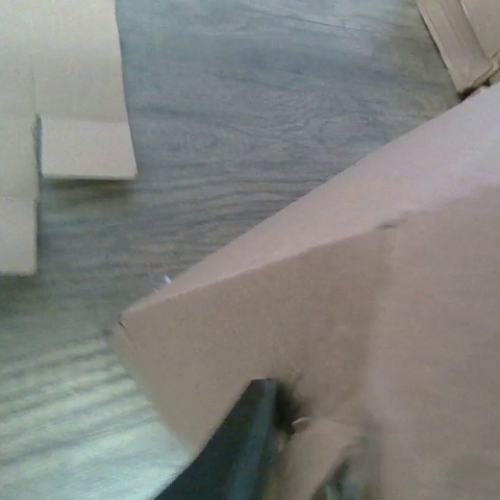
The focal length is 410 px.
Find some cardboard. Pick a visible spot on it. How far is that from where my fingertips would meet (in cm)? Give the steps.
Where the fingertips would meet: at (297, 402), depth ~ 9.5 cm
Cardboard: at (470, 68), depth ~ 53.2 cm
Ahead = object depth - fingertip depth = 53.2 - 9.5 = 43.7 cm
Right of the fingertips ~ 23.0 cm
Down from the fingertips ~ -27.8 cm
Total distance = sqrt(ahead**2 + right**2 + down**2) = sqrt(43.7**2 + 23.0**2 + (-27.8)**2) = 56.7 cm
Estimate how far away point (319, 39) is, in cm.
45.2
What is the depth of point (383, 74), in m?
0.484
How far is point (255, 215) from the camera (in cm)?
33.1
